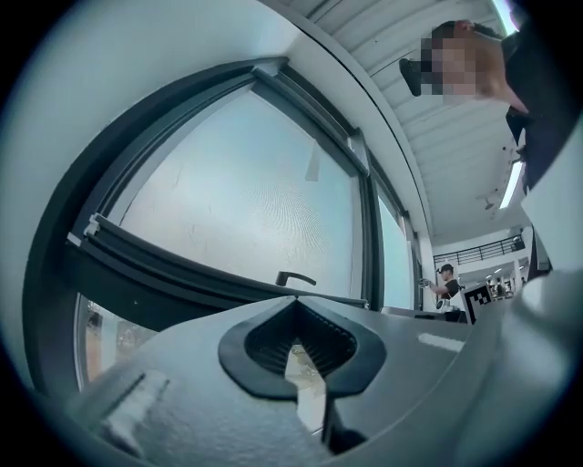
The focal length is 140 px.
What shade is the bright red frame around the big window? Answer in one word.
Dark

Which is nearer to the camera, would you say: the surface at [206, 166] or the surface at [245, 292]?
The surface at [245, 292].

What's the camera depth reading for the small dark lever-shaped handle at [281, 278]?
Approximately 325 mm.

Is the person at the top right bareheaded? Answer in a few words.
No, they're wearing a cap.

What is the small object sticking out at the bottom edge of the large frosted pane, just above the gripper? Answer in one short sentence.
It is a window handle.

